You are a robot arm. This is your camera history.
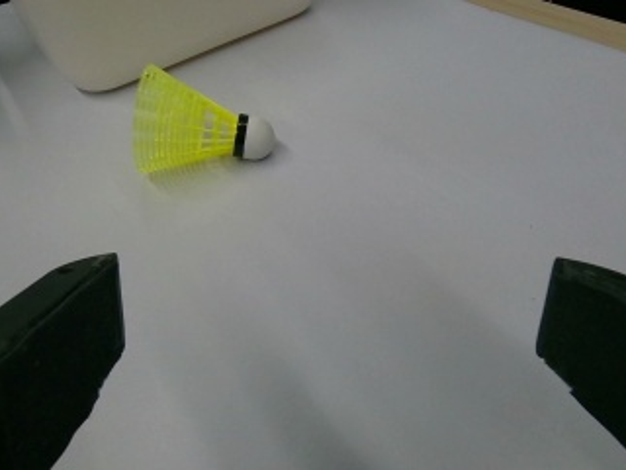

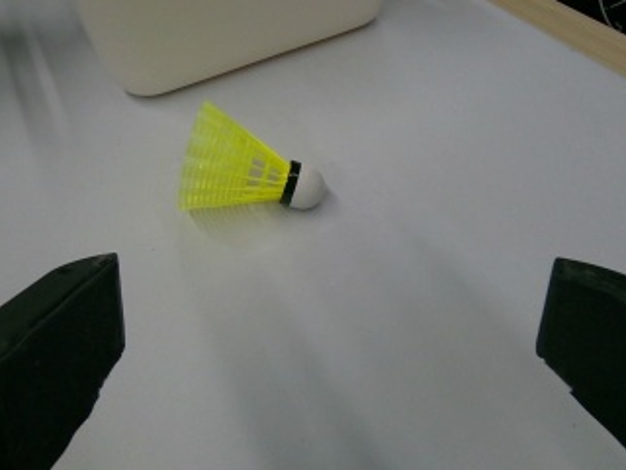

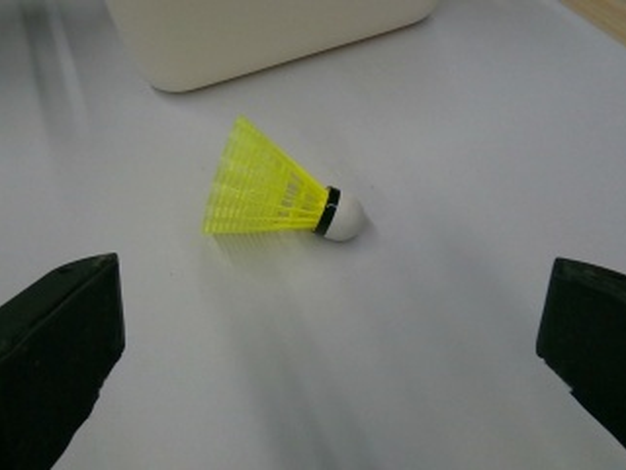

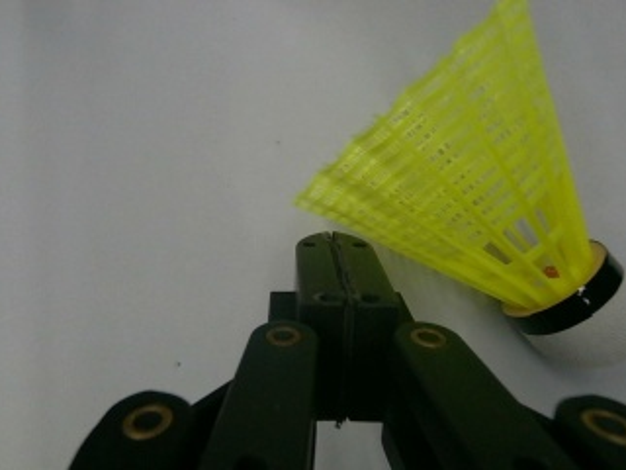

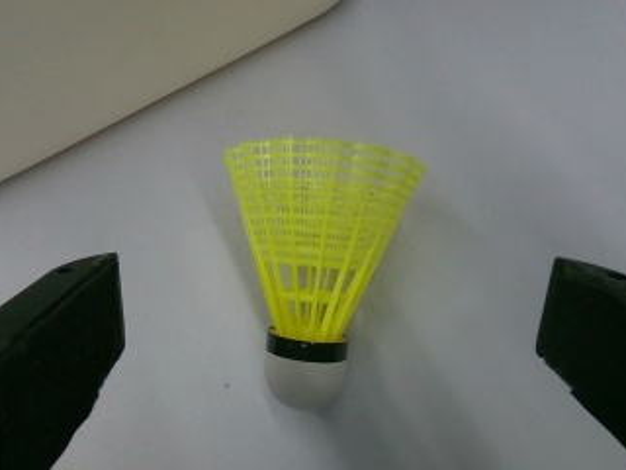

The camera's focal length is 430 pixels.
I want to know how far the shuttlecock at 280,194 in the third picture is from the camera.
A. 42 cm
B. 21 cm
B.
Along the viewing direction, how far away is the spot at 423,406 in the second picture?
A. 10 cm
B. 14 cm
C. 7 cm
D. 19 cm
D.
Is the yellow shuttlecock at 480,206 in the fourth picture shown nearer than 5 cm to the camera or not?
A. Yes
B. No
B.
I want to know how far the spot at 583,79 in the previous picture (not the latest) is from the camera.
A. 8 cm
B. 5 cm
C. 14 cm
C.
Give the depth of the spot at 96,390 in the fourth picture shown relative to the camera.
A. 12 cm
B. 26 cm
A.
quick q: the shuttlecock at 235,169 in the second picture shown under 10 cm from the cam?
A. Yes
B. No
B.
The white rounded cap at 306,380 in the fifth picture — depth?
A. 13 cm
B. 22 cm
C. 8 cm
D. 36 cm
A.
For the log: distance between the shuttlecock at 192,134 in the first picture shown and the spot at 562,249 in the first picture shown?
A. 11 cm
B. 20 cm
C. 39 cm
B.
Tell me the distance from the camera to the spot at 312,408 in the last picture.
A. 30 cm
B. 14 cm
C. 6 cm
B.
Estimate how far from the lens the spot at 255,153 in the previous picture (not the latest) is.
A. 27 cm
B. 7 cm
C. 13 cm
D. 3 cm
C.
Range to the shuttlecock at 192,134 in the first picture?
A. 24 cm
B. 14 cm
A.
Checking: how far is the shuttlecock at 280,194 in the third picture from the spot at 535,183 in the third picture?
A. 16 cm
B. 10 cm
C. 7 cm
A.
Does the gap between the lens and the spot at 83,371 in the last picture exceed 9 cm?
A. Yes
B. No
B.
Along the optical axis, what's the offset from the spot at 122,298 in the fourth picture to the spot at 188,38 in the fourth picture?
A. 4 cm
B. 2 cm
B.
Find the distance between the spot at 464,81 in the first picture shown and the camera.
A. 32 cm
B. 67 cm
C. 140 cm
A.
